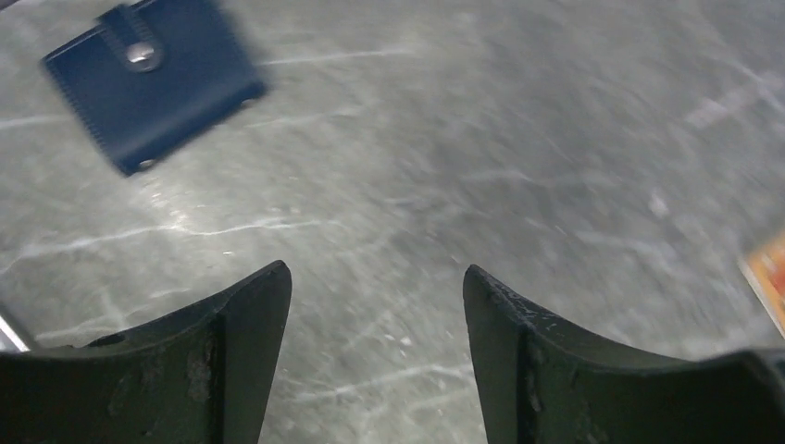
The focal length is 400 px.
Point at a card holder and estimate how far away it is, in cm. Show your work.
Pixel: (154, 74)
Edges: (79, 119), (228, 26)
Size in pixels = √((228 - 79)² + (119 - 26)²) = 176 px
Actual size ≈ 10.3 cm
Distance from the camera = focal length · actual size / size in pixels = 400 · 10.3 / 176 = 23.4 cm
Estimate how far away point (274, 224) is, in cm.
27.3
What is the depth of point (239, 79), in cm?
24.1
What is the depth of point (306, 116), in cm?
26.5
